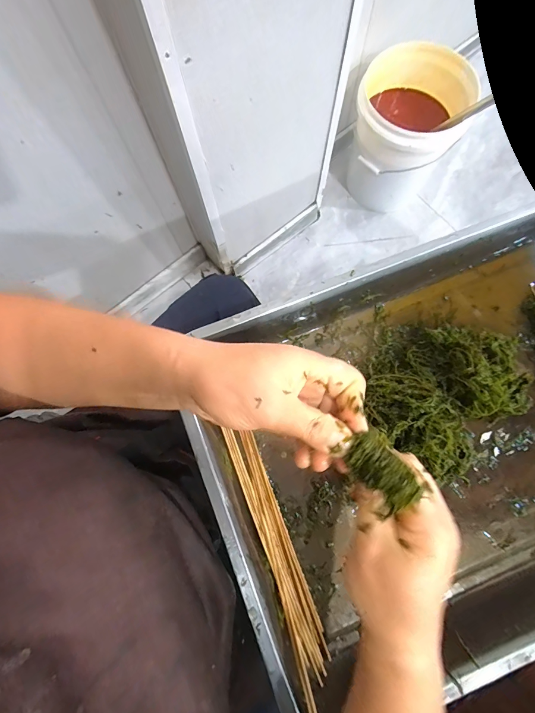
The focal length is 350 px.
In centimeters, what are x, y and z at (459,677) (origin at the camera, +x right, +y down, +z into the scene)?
(16.5, 27.7, 30.2)

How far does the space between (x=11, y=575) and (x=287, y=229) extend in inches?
43.35

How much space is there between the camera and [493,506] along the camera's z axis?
1.296ft

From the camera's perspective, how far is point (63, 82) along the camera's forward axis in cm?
50.9

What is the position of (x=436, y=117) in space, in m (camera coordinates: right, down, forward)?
(0.505, -0.713, 1.045)

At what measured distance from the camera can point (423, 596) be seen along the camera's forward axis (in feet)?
0.72

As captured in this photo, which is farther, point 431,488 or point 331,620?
point 331,620

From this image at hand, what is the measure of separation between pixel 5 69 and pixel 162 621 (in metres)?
0.70

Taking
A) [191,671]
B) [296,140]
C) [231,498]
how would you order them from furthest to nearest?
[296,140] > [231,498] > [191,671]

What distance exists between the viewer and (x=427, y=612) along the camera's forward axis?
22.0 centimetres

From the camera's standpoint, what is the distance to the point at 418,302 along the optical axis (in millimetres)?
454

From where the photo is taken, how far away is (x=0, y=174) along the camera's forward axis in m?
0.57

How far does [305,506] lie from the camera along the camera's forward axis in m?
0.40

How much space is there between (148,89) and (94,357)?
55.1 cm

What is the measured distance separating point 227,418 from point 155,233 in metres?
0.83

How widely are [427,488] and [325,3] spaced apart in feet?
2.37

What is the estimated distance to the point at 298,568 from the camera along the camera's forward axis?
37.7 centimetres

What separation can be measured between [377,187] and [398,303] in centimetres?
87.0

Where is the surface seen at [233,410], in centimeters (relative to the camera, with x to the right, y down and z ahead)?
(-2.1, 3.5, 22.2)

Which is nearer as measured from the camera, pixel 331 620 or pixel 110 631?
pixel 110 631

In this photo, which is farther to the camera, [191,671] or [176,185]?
[176,185]

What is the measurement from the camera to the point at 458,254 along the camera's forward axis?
0.42 m

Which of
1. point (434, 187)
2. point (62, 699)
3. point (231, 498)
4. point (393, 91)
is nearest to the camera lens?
point (62, 699)
